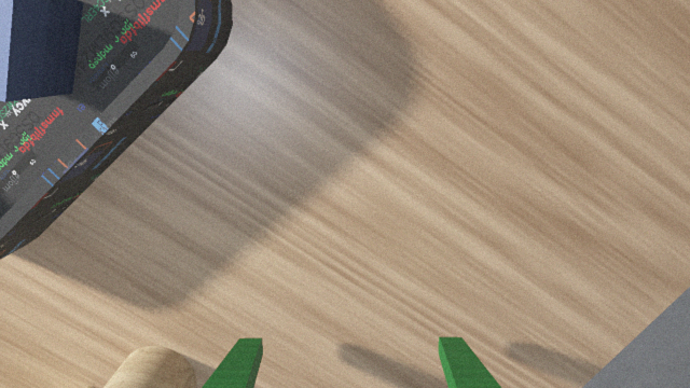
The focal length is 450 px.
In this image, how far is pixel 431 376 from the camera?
186 mm

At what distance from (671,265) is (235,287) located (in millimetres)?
166

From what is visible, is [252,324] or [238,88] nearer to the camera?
[238,88]

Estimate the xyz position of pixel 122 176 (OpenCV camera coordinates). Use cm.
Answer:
(-8.2, -0.7, 16.5)

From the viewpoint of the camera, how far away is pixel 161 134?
0.160 meters

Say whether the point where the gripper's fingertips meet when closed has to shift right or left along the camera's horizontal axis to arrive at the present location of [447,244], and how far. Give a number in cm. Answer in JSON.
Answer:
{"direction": "right", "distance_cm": 3.7}

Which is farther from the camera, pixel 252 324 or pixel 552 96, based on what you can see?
pixel 252 324

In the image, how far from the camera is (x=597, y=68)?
0.148m

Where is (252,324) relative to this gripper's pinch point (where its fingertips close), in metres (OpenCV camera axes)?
(-0.039, -0.001, 0.019)

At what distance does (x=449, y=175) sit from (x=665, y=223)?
0.267 feet

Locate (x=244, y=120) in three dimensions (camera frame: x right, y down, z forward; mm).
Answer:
(-35, -26, 158)

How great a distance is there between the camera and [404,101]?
15.4 centimetres

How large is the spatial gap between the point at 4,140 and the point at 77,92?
0.111 ft

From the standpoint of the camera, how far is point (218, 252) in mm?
173

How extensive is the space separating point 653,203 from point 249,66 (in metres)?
0.151

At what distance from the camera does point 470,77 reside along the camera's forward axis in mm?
151

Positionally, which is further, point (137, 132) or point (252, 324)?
point (252, 324)

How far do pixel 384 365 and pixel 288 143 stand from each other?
0.099 metres

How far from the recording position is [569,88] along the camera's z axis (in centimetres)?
15.1

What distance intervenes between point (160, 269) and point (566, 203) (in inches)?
6.12

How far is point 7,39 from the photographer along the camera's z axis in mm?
120

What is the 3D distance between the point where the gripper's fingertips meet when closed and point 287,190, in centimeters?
6.0

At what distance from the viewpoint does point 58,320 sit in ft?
0.605

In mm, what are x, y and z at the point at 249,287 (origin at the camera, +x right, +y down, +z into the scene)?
(-38, 37, 177)
